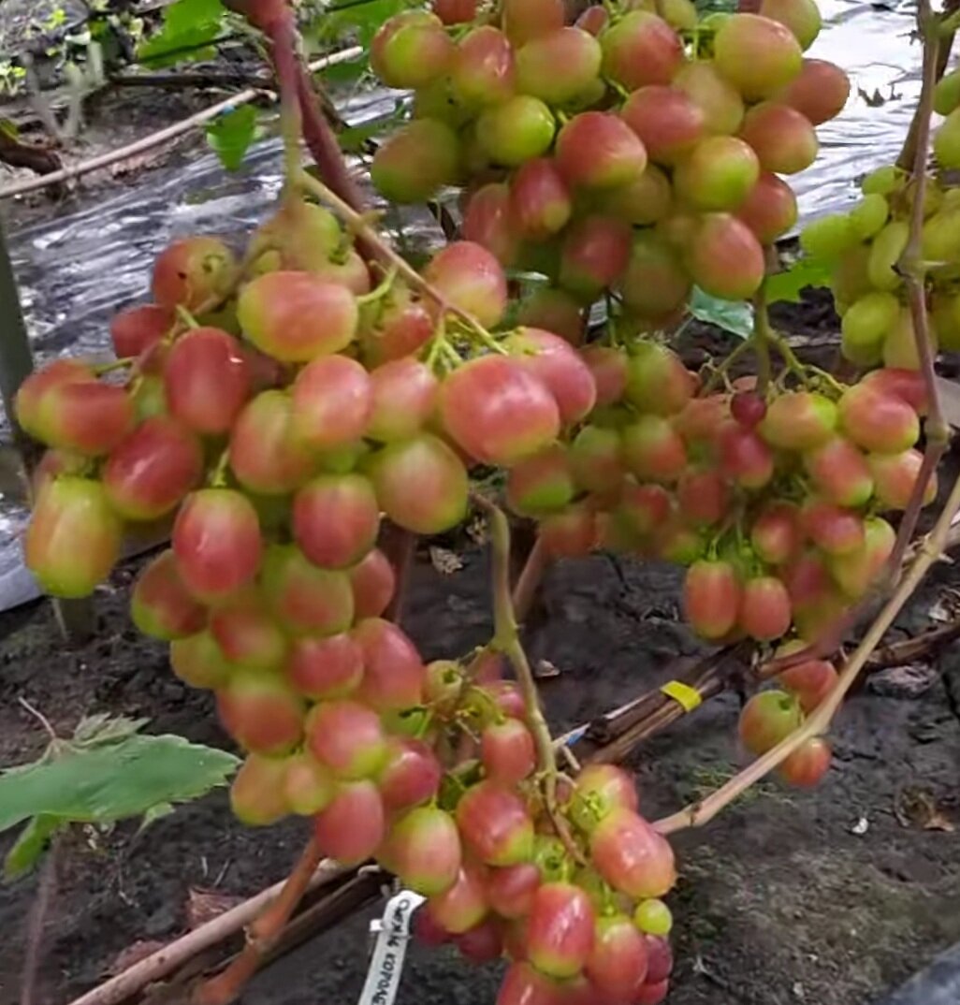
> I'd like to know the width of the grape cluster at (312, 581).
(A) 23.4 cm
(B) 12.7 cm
B
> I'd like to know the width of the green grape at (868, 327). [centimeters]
1.6 cm
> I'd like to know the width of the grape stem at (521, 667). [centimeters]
0.4 cm
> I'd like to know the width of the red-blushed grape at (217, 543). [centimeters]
2.2 cm
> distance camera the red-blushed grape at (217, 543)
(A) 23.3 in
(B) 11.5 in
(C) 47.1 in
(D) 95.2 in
A
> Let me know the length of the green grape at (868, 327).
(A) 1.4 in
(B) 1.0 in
B
